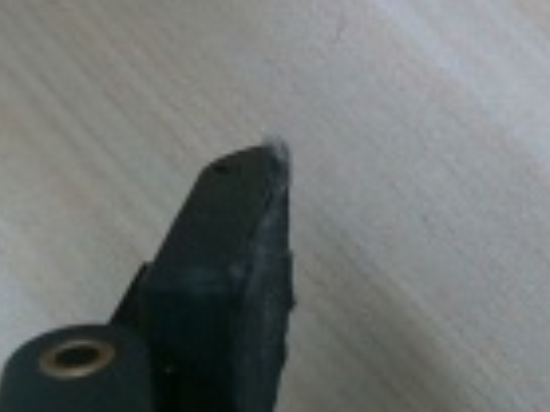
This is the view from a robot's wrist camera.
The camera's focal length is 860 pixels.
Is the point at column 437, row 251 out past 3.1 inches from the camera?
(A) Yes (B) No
(A) Yes
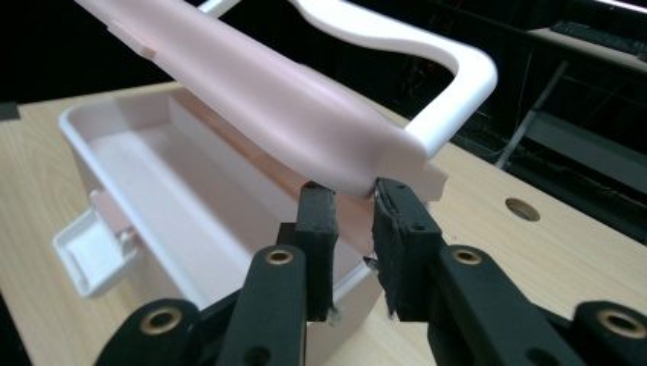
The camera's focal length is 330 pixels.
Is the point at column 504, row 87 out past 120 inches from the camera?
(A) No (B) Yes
(A) No
